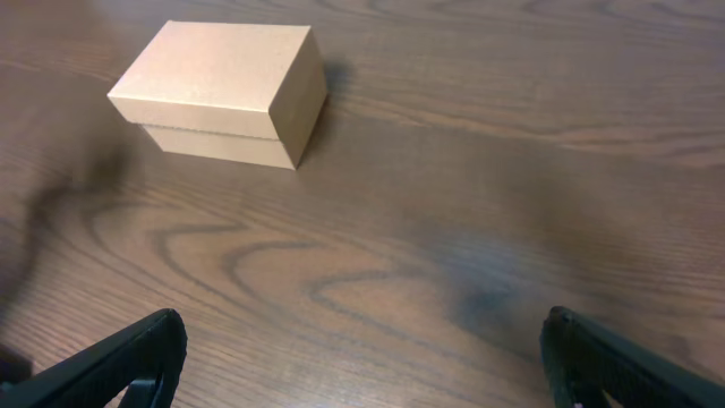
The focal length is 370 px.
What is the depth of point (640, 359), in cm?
6.8
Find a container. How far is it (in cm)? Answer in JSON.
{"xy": [221, 91], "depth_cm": 36.9}
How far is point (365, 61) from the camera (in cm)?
51.7
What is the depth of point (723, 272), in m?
0.316
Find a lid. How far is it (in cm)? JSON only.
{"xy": [216, 68], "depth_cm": 38.9}
